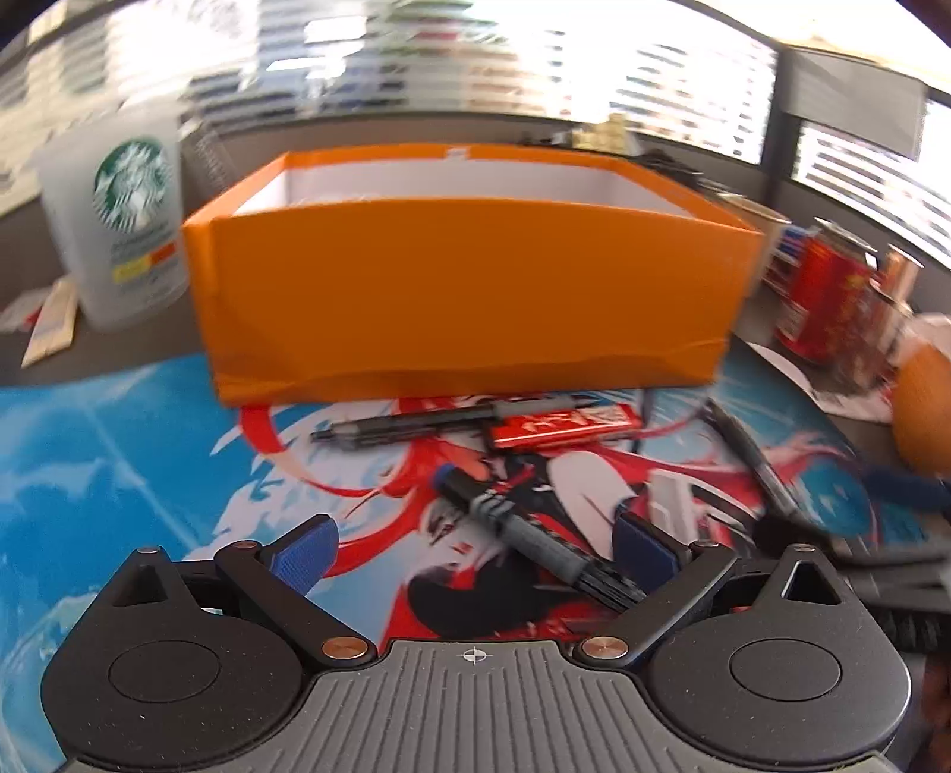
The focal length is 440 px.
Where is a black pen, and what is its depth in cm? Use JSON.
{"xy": [374, 430], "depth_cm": 19.9}
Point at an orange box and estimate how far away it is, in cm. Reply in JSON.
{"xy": [381, 269], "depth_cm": 17.7}
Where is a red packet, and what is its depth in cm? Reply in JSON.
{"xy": [602, 422], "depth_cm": 20.9}
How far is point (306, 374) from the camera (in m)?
0.206
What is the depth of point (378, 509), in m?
0.175
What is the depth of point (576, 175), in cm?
33.8
